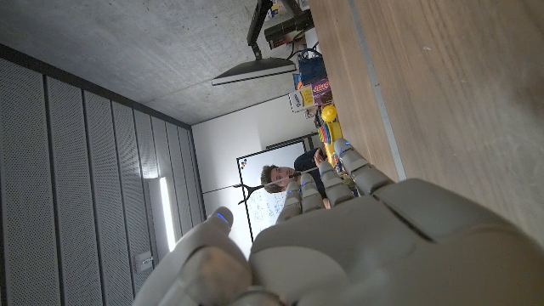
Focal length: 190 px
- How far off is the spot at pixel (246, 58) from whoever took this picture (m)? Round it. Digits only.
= 1.55
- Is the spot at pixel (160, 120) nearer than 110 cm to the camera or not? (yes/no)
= No
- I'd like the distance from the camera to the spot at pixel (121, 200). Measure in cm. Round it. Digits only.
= 145
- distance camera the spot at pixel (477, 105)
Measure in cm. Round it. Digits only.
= 12
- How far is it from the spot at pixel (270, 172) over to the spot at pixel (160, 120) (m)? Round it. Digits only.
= 1.42
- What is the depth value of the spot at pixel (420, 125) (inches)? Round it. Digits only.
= 7
